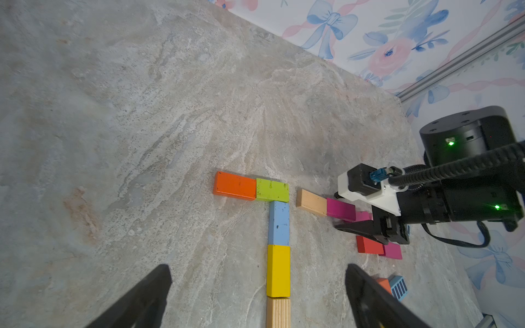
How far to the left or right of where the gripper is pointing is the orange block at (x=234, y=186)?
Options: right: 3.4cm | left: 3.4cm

left: 3.4cm

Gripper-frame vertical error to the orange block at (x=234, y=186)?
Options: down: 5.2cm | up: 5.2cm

down: 5.2cm

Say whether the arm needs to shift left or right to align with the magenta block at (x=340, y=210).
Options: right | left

right

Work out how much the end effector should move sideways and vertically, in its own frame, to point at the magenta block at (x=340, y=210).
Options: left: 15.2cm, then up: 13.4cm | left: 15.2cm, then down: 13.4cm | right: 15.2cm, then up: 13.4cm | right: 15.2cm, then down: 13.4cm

right: 15.2cm, then down: 13.4cm

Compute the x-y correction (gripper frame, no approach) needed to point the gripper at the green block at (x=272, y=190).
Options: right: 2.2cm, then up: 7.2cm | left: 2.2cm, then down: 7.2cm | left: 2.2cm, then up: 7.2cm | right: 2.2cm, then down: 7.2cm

right: 2.2cm, then down: 7.2cm

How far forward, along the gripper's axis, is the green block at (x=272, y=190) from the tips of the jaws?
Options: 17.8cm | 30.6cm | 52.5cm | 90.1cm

17.8cm

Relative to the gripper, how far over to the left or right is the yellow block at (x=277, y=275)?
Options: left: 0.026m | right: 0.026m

right: 0.026m

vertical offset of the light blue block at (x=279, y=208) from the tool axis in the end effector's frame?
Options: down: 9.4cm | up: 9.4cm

down: 9.4cm

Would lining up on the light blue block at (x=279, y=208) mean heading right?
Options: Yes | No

Yes

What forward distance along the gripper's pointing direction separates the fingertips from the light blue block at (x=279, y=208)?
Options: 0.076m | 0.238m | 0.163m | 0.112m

0.163m

